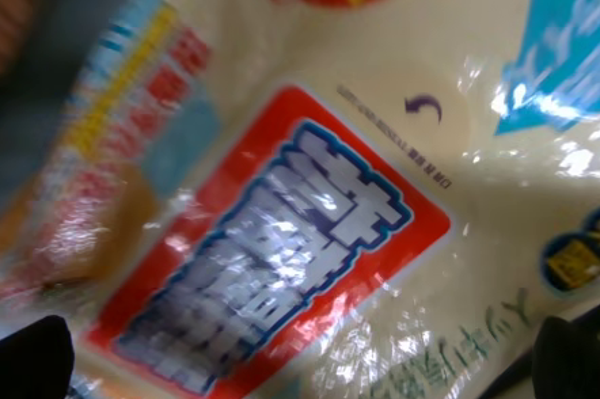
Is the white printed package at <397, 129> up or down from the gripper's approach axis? Move up.
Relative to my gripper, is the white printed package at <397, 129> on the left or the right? Pretty sure it's right.
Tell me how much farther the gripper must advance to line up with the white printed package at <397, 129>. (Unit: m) Approximately 0.019 m.
